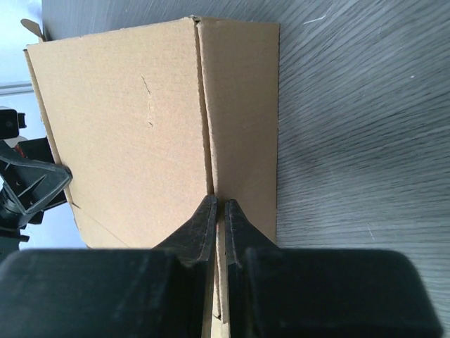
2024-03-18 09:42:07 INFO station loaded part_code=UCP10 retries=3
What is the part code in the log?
The part code is UCP10.
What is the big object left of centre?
a brown cardboard box
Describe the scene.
A brown cardboard box sits on a grey surface with a wood-grain look. Black gripper fingers reach in from the bottom of the picture, close together at the box's edge. Another black mechanical device is at the left, against the box.
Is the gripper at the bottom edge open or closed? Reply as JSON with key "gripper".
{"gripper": "closed"}
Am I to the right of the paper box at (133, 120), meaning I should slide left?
Yes.
